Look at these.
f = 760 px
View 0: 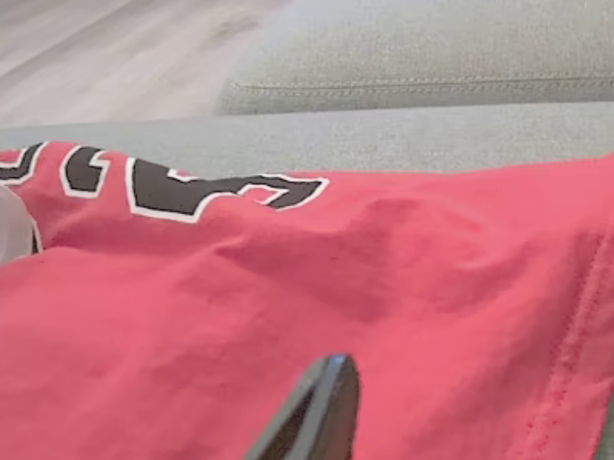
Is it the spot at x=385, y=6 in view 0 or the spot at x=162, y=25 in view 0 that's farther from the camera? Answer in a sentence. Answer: Of the spot at x=385, y=6 in view 0 and the spot at x=162, y=25 in view 0, the more remote from the camera is the spot at x=162, y=25 in view 0.
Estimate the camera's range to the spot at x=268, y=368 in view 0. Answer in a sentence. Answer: The spot at x=268, y=368 in view 0 is at a depth of 20.8 centimeters.
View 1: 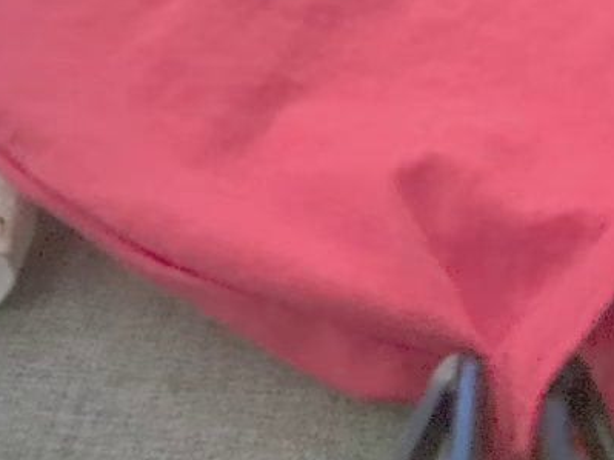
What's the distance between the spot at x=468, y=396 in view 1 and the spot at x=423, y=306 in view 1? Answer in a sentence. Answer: The vector from the spot at x=468, y=396 in view 1 to the spot at x=423, y=306 in view 1 has a length of 2.1 centimeters.
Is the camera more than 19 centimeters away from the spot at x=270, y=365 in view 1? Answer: nope
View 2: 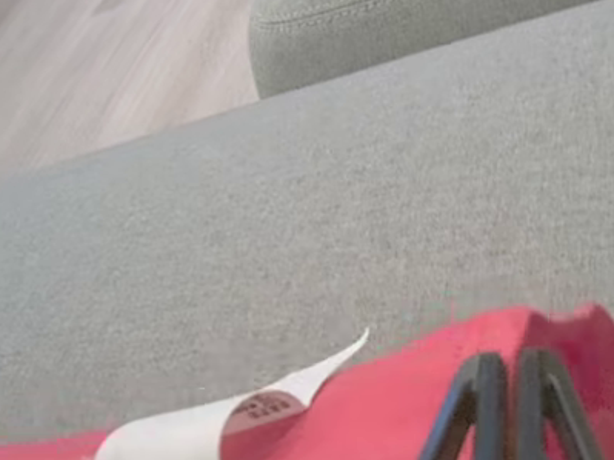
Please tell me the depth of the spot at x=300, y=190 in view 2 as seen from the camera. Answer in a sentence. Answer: Along the camera's viewing axis, the spot at x=300, y=190 in view 2 is 29.8 centimeters out.
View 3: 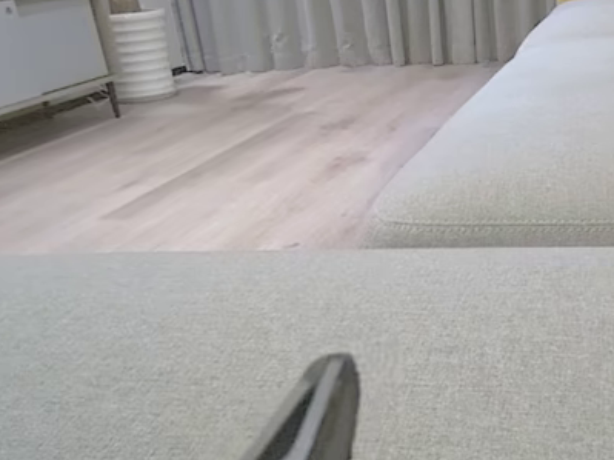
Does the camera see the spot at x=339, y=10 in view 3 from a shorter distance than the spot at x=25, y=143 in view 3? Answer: nope
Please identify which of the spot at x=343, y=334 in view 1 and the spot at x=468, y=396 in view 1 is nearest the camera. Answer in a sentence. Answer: Of the spot at x=343, y=334 in view 1 and the spot at x=468, y=396 in view 1, the lower depth value goes to the spot at x=468, y=396 in view 1.
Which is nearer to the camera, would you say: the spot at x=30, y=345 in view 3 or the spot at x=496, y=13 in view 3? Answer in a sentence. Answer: Looking at the spot at x=30, y=345 in view 3 and the spot at x=496, y=13 in view 3, the camera sits closer to the spot at x=30, y=345 in view 3.
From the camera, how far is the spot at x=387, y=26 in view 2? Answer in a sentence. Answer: The depth of the spot at x=387, y=26 in view 2 is 48.5 centimeters.
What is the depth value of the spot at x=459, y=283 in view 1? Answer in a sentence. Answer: The spot at x=459, y=283 in view 1 appears at a camera distance of 11.2 centimeters.
